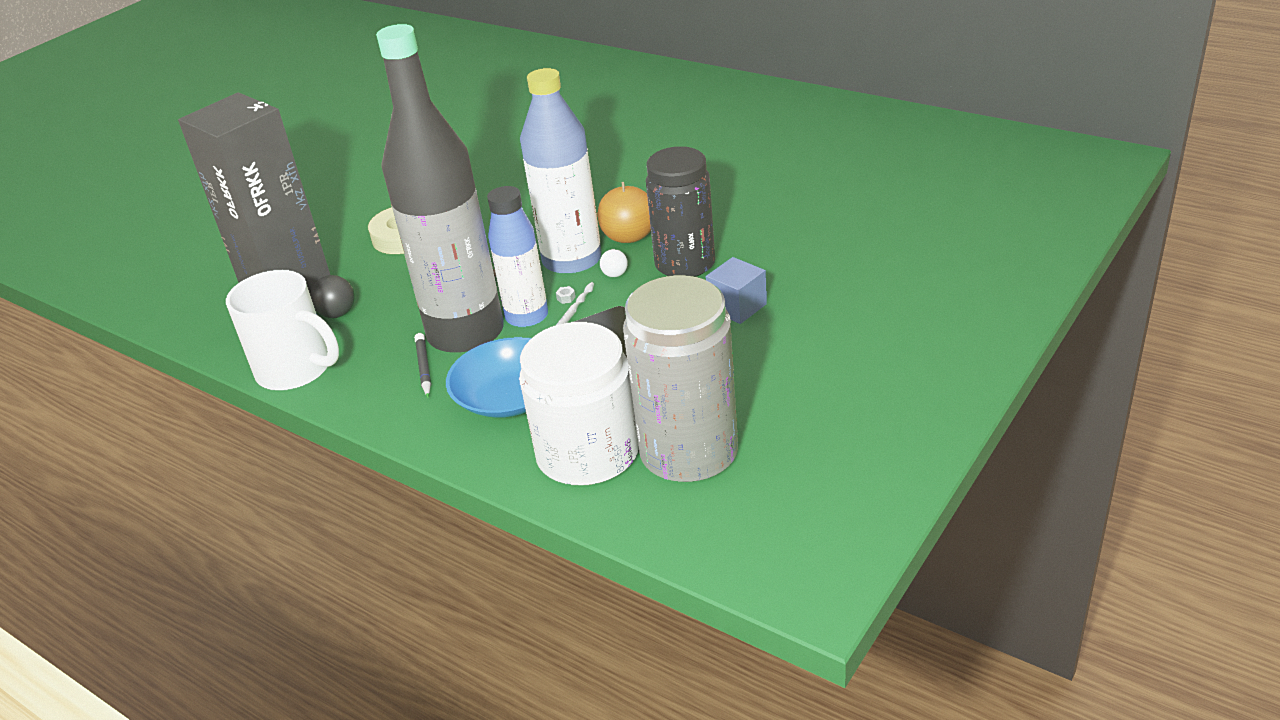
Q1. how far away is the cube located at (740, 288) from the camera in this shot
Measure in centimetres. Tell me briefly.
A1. About 107.5 centimetres from the camera.

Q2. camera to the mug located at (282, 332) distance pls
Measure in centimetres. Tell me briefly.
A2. Depth: 105.1 centimetres.

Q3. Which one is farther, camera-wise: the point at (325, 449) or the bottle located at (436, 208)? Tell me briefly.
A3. Looks like the point at (325, 449).

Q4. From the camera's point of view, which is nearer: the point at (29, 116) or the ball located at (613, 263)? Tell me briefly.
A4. It looks like the ball located at (613, 263) is nearer.

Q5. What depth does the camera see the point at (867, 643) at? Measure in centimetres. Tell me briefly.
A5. Somewhere near 81.8 centimetres.

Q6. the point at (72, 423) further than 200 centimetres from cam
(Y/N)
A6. Y

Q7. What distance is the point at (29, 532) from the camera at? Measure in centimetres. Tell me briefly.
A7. Roughly 233.7 centimetres from the viewpoint.

